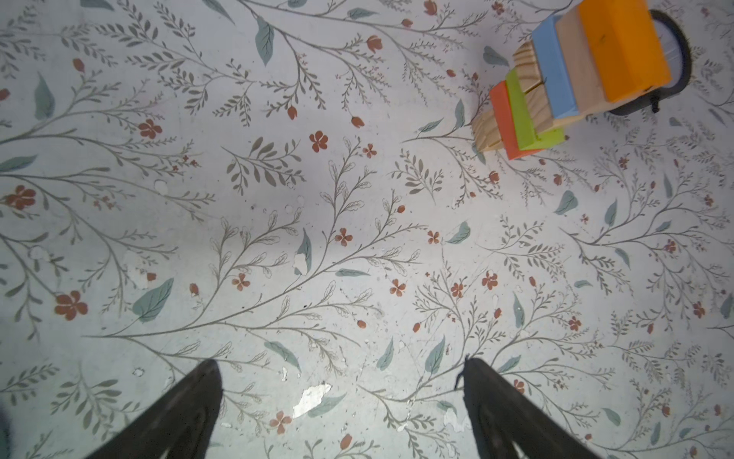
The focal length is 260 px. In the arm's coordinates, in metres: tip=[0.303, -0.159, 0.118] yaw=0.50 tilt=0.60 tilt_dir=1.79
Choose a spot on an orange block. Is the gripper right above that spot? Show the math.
Orange block: pixel (623, 48)
Going straight down, the gripper lands at: (316, 311)
Error right in the image: about 0.155 m
Error up in the image: about 0.143 m
Image right, in the arm's axes = (cos(yaw), sin(yaw)) = (cos(0.50), sin(0.50)) = (0.878, 0.479)
Image up, in the arm's axes = (-sin(yaw), cos(yaw)) = (-0.479, 0.878)
Move = error right * image right + error up * image up = 0.155 * (0.878, 0.479) + 0.143 * (-0.479, 0.878) = (0.068, 0.200) m
Target = tip + move = (0.303, -0.159) + (0.068, 0.200) = (0.371, 0.041) m
Distance to move = sqrt(0.068^2 + 0.200^2) = 0.211 m
Lined up (within 0.02 m)? 0.211 >= 0.02, so no
